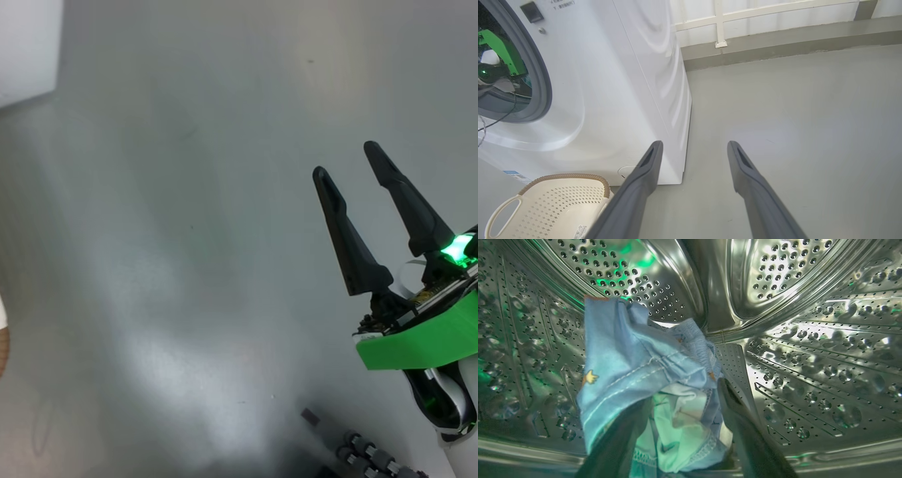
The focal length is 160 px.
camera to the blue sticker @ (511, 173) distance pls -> 18.2 inches
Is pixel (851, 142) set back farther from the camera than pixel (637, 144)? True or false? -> True
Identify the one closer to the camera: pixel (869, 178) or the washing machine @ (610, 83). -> The washing machine @ (610, 83)
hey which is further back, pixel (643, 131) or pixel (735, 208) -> Pixel (735, 208)
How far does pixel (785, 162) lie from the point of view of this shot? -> 17.0 inches
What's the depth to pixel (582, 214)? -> 18.0 inches
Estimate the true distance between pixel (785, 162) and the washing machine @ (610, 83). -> 17.8 inches
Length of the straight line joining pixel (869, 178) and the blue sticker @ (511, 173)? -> 37.8 inches
